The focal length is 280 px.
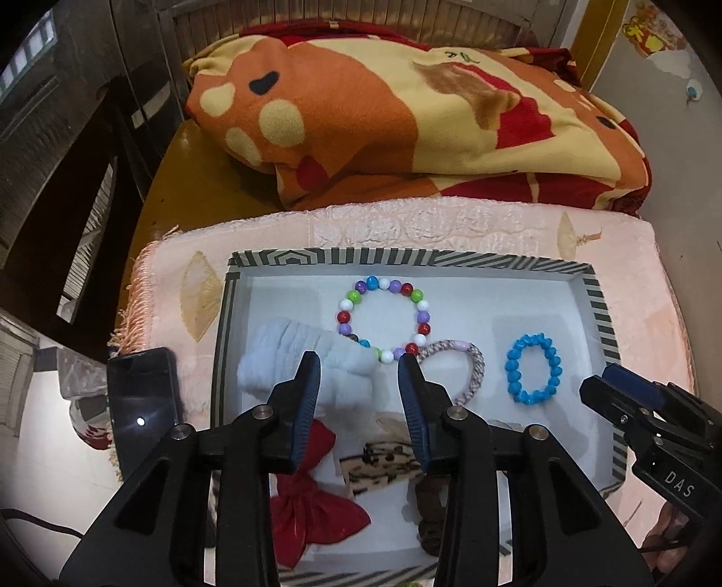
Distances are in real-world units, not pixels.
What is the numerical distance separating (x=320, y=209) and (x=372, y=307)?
0.087 m

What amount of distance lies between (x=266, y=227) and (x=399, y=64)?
19.5cm

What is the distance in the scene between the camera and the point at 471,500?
0.045 metres

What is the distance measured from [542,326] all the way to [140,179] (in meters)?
0.673

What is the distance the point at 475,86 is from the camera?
0.617ft

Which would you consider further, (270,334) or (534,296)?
(534,296)

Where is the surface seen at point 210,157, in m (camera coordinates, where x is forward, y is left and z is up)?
(0.283, 0.184, 0.172)

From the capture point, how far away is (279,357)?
148 mm

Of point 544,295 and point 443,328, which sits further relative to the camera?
point 544,295

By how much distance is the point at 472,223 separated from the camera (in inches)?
8.72

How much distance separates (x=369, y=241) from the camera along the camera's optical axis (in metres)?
0.213

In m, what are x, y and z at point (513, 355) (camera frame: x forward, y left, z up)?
(0.191, -0.123, -0.048)

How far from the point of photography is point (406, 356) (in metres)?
0.115

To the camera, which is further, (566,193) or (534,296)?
(566,193)

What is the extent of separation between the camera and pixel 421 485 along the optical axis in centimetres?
14.3

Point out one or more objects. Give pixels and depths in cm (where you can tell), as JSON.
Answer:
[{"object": "blue bead bracelet", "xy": [512, 368]}, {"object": "red bow", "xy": [316, 506], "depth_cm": 12.9}, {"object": "pink woven ring", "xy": [476, 367]}, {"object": "phone", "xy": [140, 398], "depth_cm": 15.3}, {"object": "multicoloured bead bracelet", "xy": [348, 316]}, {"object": "folded blanket", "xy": [384, 113], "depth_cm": 15.9}]

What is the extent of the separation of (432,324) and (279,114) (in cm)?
18.5

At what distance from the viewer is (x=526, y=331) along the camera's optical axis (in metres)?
0.207
